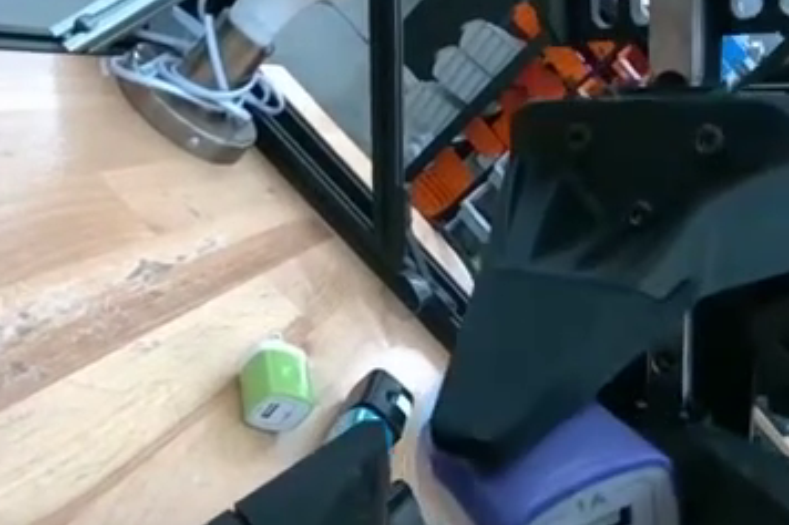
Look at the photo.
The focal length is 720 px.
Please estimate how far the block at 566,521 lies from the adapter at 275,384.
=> The distance separating the block at 566,521 and the adapter at 275,384 is roughly 270 millimetres.
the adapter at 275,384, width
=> The real width of the adapter at 275,384 is roughly 35 millimetres.
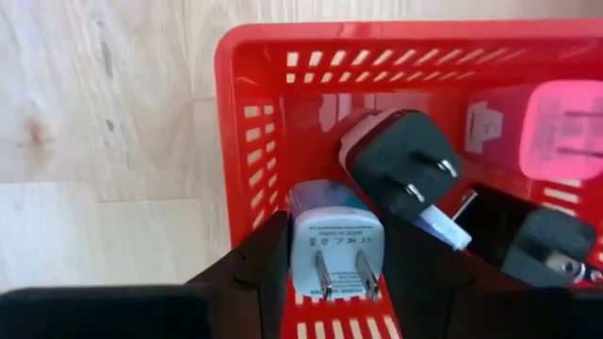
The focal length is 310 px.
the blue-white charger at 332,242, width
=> The real width of the blue-white charger at 332,242 is roughly 28 millimetres.
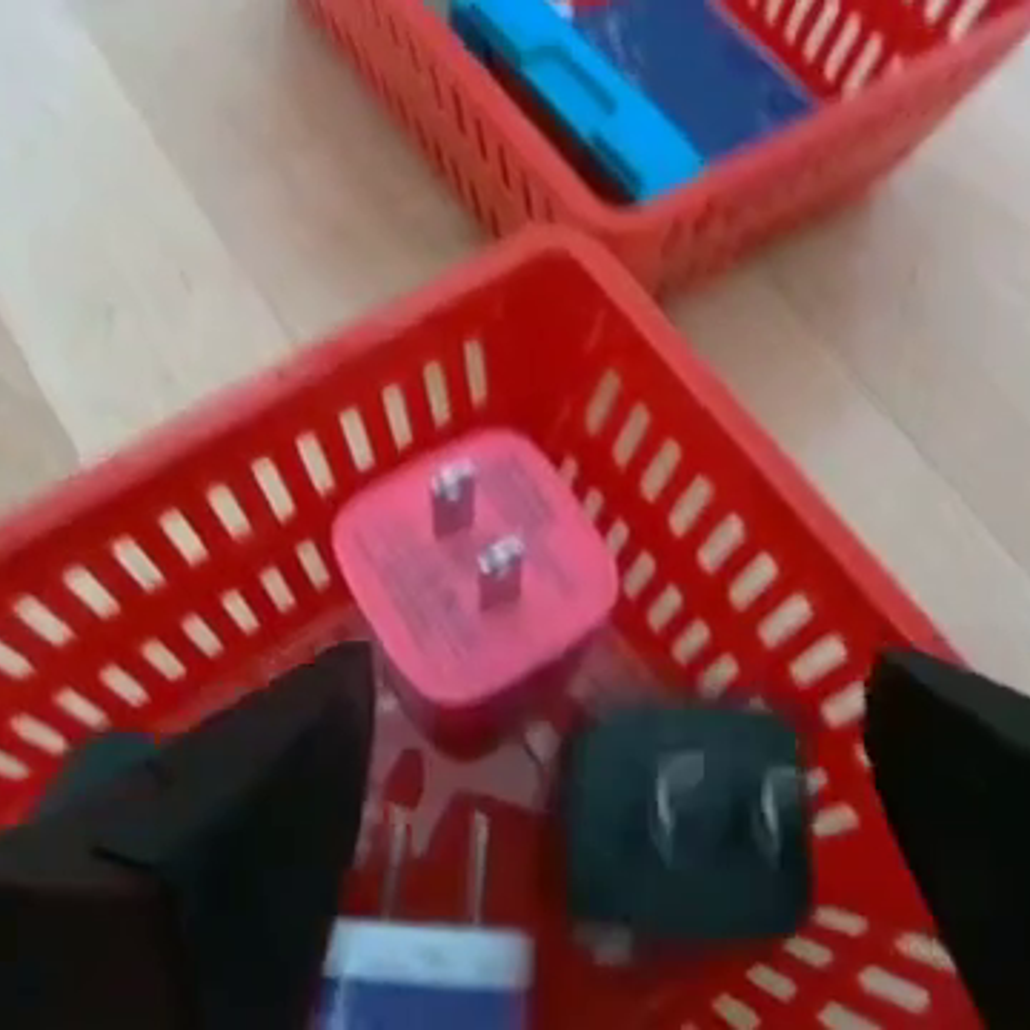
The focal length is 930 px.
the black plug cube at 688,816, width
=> The real width of the black plug cube at 688,816 is roughly 32 millimetres.
